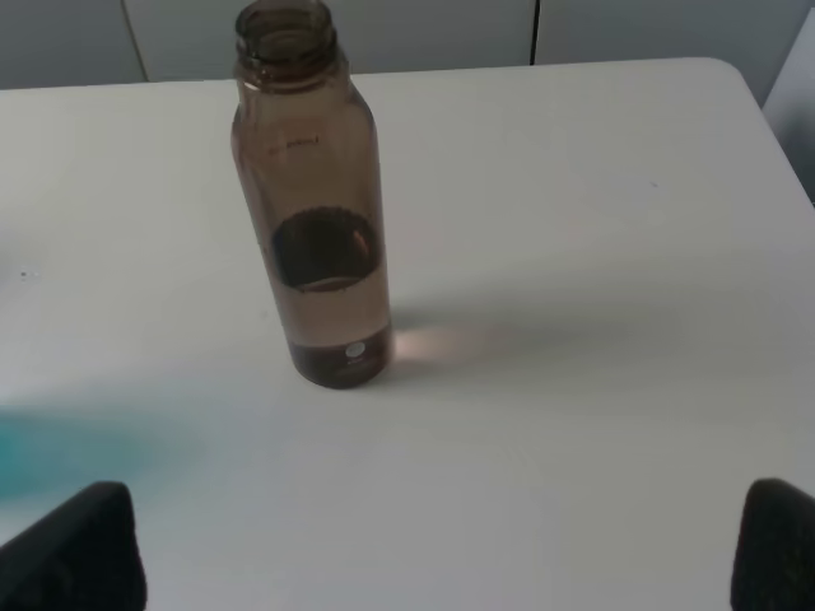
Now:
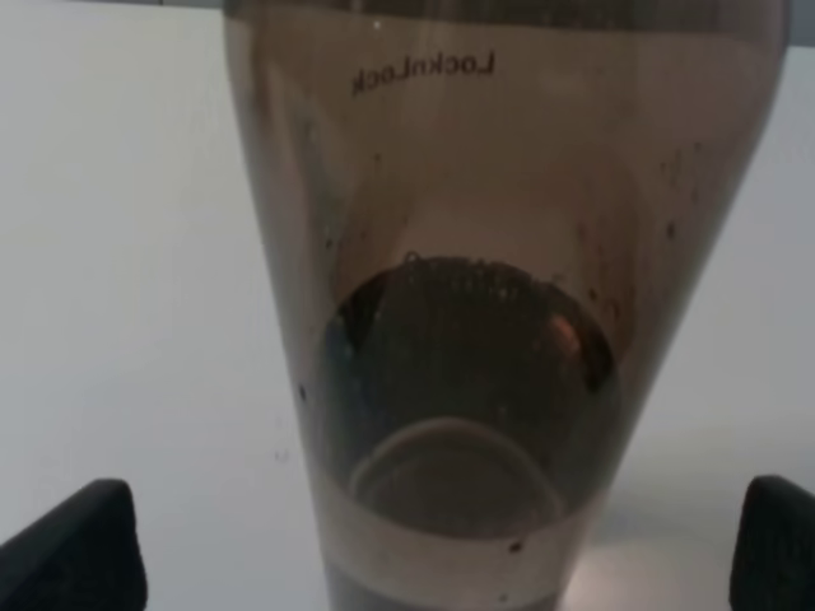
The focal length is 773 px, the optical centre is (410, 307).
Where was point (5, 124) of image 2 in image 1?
[63, 153]
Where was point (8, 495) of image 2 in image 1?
[123, 332]
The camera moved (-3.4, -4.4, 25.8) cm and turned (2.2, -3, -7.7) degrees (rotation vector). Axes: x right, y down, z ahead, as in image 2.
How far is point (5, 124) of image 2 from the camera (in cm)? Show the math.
Match in image 1: (63, 153)
Lens distortion: small
With the camera's turn undone = (63, 153) rotated by (-2.2, 3, 7.7) degrees = (134, 145)
Disparity in x = 134 - 5 = 129 px
Pixels from centre = 134 - 410 = -276 px
Depth = (focal length * move right - pixels from centre * move ahead) / disparity = (773 * (-3.4) - (-276) * 25.8) / 129 = (-2628.2 - (-7120.8)) / 129 = 4492.6 / 129 = 34.8 cm
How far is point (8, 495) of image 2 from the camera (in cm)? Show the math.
Match in image 1: (123, 332)
Lens distortion: small
With the camera's turn undone = (123, 332) rotated by (-2.2, 3, 7.7) degrees = (165, 326)
Disparity in y = 326 - 495 = -169 px
Pixels from centre = 326 - 307 = 19 px
Depth = (focal length * move down - pixels from centre * move ahead) / disparity = (773 * (-4.4) - 19 * 25.8) / (-169) = (-3401.2 - 490.2) / (-169) = -3891.4 / (-169) = 23.0 cm
